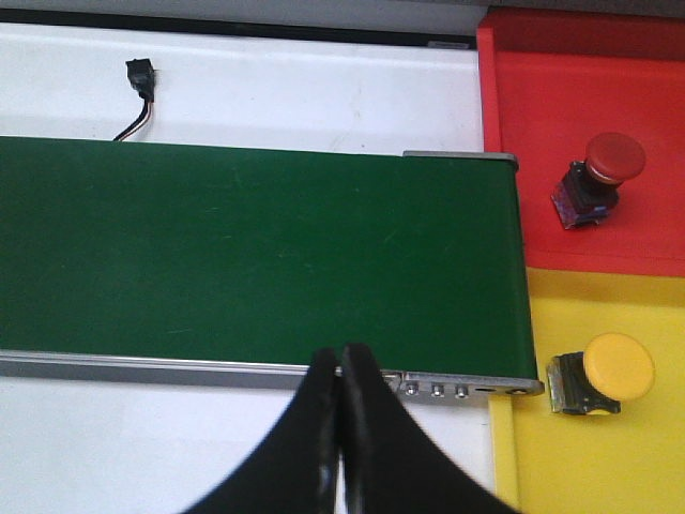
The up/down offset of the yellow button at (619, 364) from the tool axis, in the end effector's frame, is 9.5 cm down.
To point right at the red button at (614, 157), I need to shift 18.0 cm right and 0.1 cm up.
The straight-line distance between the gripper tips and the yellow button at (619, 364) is 23.7 cm.
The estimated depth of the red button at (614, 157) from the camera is 35.5 cm.
